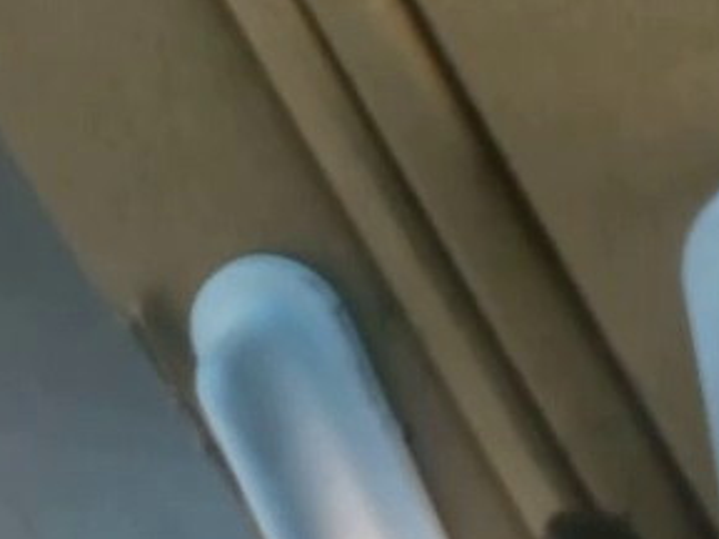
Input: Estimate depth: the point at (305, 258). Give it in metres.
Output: I'd say 0.126 metres.
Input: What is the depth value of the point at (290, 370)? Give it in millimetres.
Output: About 125 millimetres from the camera.
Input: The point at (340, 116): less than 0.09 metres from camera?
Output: no
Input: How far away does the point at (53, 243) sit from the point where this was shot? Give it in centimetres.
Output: Somewhere near 14.0 centimetres.
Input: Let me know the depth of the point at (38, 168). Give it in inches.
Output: Somewhere near 5.2 inches.
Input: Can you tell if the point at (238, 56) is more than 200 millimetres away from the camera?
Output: no
